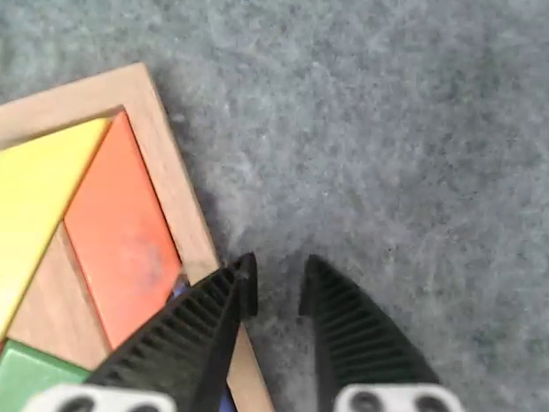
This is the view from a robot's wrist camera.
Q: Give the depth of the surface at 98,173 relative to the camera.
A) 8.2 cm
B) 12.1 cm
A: B)
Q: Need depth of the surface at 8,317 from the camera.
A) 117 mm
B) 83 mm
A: A)
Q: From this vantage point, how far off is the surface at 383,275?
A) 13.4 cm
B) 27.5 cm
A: A)
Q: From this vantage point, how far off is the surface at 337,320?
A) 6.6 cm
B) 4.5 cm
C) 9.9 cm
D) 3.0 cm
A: C)
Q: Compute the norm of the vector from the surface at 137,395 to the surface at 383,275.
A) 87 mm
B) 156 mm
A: A)
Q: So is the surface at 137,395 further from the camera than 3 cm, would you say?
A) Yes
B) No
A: A)
